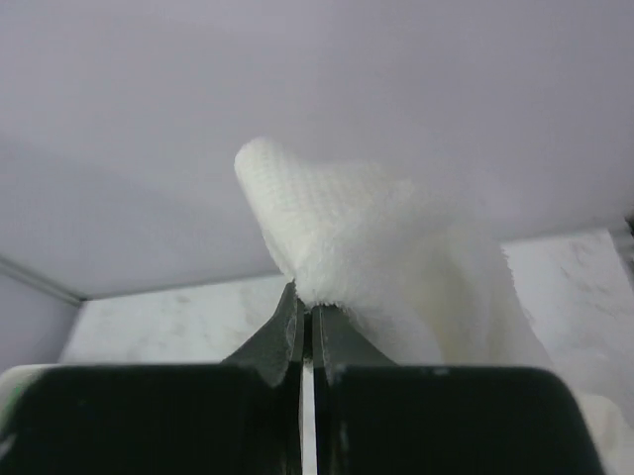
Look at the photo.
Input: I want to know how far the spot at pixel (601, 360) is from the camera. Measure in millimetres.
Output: 465 mm or so.
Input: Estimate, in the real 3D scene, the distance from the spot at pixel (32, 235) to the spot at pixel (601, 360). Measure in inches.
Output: Roughly 38.1 in.
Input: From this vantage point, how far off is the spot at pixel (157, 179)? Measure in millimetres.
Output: About 586 mm from the camera.
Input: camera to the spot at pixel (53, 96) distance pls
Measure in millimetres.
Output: 460 mm.
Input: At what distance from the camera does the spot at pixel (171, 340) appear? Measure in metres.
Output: That's 0.742 m.
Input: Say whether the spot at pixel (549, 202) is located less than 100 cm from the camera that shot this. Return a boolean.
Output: True
